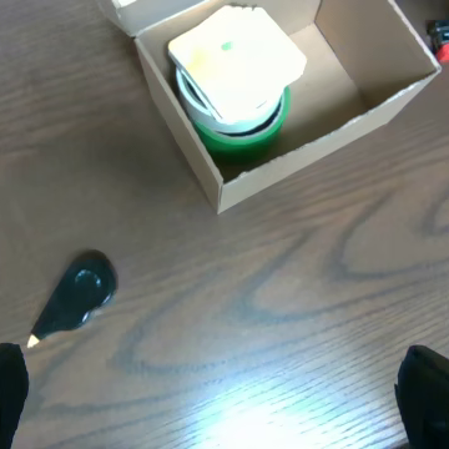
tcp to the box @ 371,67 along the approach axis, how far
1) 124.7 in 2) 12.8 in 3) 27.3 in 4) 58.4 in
2) 12.8 in
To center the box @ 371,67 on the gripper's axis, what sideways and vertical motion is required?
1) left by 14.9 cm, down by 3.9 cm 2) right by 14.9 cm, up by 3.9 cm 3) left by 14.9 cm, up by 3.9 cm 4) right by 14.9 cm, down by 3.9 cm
2) right by 14.9 cm, up by 3.9 cm
